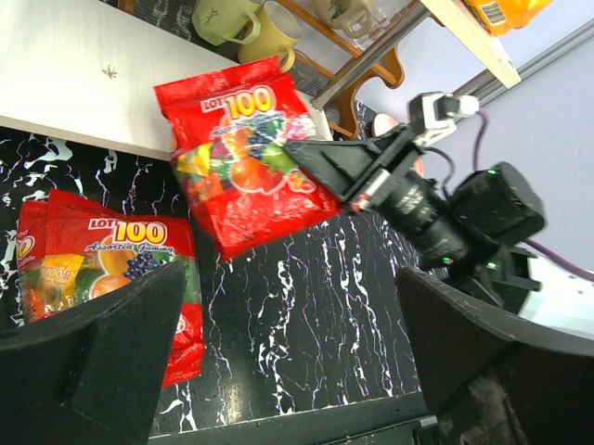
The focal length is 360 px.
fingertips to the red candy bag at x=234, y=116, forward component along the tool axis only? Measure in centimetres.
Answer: 21.2 cm
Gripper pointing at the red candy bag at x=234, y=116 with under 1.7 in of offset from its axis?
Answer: No
